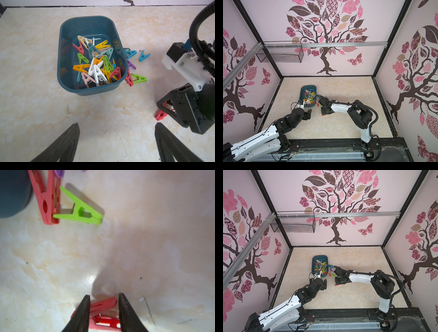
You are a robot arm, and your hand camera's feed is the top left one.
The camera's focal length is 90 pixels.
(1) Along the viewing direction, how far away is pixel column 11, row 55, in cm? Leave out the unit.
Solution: 31.3
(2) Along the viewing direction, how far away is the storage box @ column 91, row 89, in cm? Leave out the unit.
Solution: 19.0
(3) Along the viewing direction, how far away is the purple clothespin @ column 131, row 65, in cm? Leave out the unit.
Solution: 28.7
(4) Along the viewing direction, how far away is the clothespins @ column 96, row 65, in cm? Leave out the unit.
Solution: 24.4
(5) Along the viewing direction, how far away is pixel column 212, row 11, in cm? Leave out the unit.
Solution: 7.7
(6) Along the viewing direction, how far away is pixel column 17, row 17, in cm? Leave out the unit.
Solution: 40.0
